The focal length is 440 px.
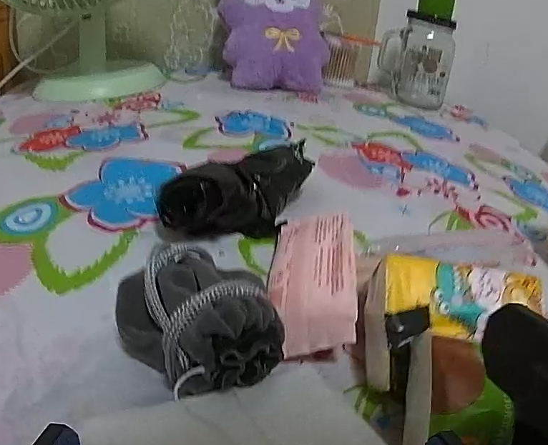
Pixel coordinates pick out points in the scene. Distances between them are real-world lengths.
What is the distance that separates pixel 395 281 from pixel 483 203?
8.74 inches

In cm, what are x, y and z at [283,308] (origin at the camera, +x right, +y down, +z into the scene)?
(0.4, 3.5, 17.7)

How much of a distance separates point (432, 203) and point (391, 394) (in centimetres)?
19.3

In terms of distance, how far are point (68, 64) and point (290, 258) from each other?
1.923 ft

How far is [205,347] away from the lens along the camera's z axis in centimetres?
13.0

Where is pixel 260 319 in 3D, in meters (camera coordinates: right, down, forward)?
(-0.004, 0.031, 0.138)

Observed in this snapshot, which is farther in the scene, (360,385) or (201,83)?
(201,83)

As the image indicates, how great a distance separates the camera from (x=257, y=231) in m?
0.24

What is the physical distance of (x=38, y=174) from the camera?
0.29m

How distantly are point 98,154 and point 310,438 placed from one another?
28.7 cm

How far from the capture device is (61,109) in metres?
0.44

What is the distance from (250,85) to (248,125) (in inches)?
6.07

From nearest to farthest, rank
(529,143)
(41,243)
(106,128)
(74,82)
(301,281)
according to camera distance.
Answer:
(301,281), (41,243), (106,128), (74,82), (529,143)

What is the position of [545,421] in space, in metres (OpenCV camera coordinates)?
(0.052, 0.034, 0.065)

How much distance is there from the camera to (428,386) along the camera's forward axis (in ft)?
0.40

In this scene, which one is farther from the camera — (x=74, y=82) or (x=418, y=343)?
(x=74, y=82)

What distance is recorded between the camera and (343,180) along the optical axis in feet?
1.07

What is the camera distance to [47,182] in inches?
11.09

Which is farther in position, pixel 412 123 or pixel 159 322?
pixel 412 123

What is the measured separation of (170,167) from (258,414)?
222 millimetres

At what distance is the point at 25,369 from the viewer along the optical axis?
0.15m

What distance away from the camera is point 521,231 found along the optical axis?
0.997ft

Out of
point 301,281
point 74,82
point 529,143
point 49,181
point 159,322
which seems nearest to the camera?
point 159,322
